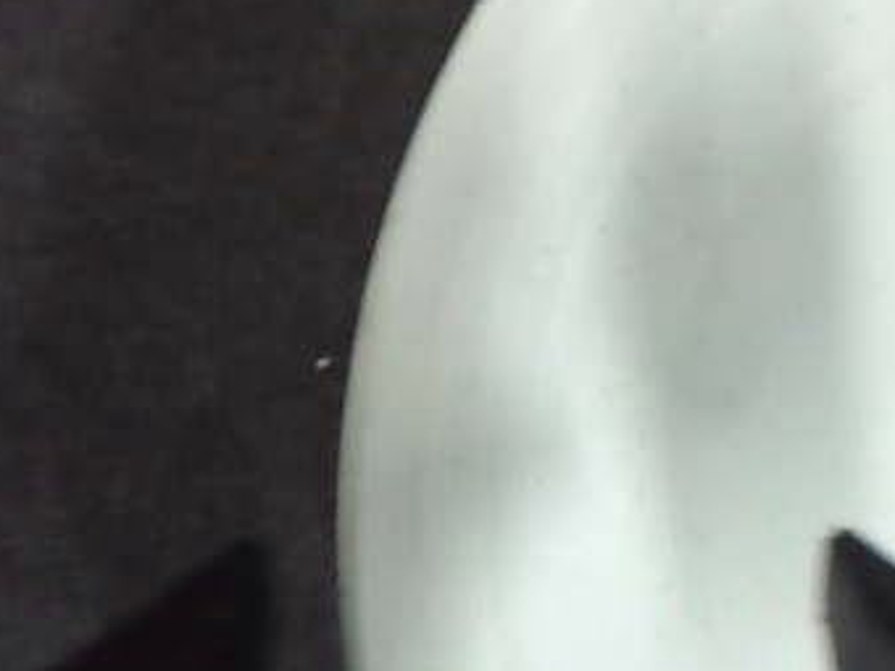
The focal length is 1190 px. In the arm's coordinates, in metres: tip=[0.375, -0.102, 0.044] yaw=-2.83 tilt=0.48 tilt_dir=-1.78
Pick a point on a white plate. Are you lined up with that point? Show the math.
White plate: pixel (888, 169)
Where the gripper would land: (535, 554)
Gap right in the image ≈ 0.047 m
Gap up in the image ≈ 0.046 m
Image right, in the arm's axes = (cos(yaw), sin(yaw)) = (cos(-2.83), sin(-2.83)) = (-0.952, -0.307)
Image up, in the arm's axes = (-sin(yaw), cos(yaw)) = (0.307, -0.952)
Move = gap right * image right + gap up * image up = 0.047 * (-0.952, -0.307) + 0.046 * (0.307, -0.952) = (-0.031, -0.058) m
Target = tip + move = (0.375, -0.102) + (-0.031, -0.058) = (0.344, -0.160) m
Distance to move = sqrt((-0.031)^2 + (-0.058)^2) = 0.066 m
Lined up (within 0.02 m)? 0.066 >= 0.02, so no
